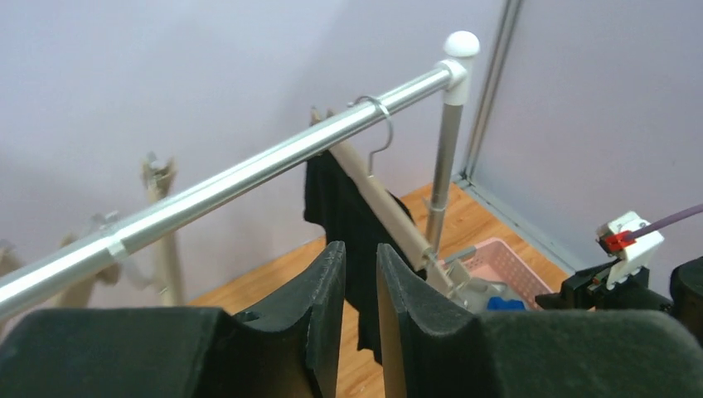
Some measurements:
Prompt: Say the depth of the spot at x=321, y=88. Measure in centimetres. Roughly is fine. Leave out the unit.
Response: 63

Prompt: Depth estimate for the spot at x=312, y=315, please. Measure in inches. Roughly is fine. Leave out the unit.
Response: 3

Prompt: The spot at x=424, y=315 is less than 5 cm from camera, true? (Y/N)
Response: N

